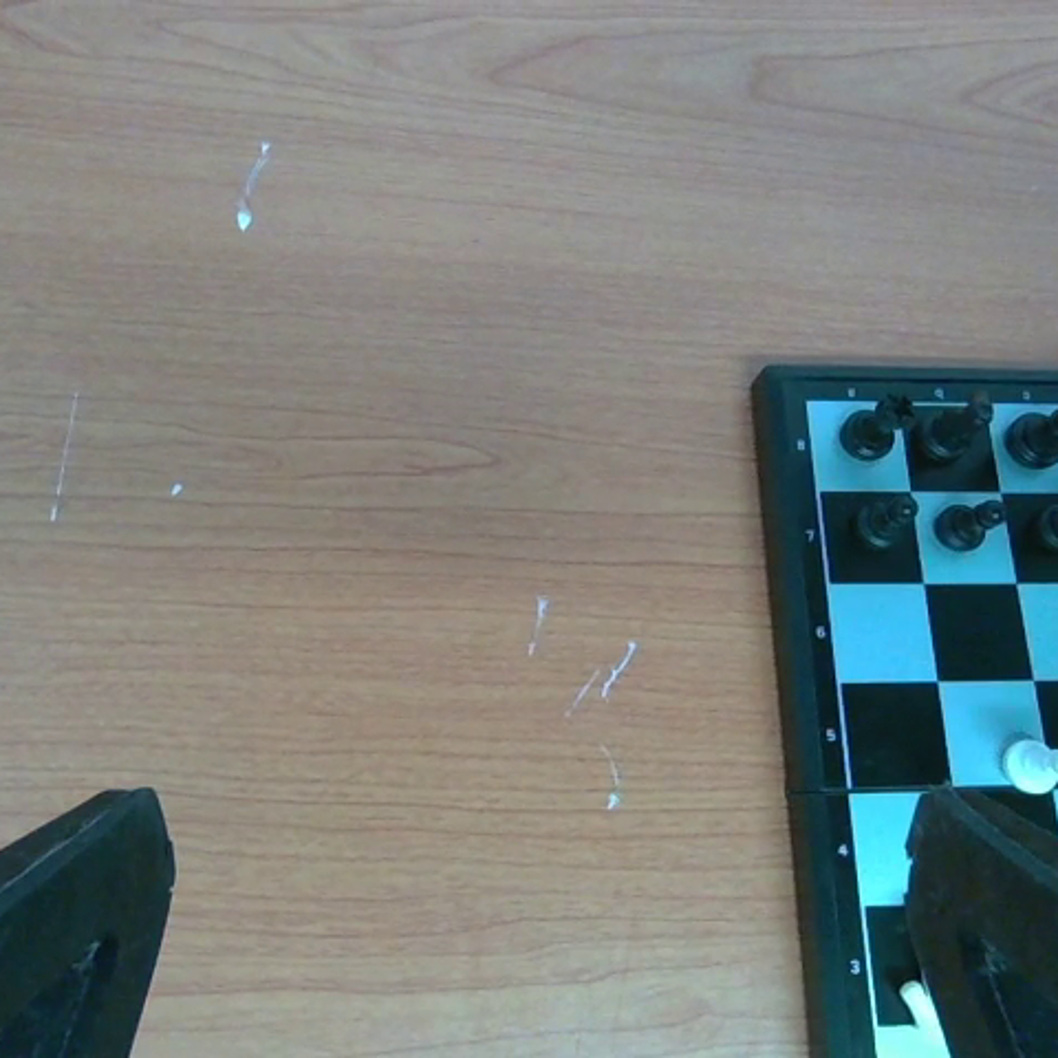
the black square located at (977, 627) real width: 0.03 meters.
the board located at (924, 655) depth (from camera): 0.27 meters.
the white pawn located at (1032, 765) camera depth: 0.26 meters.
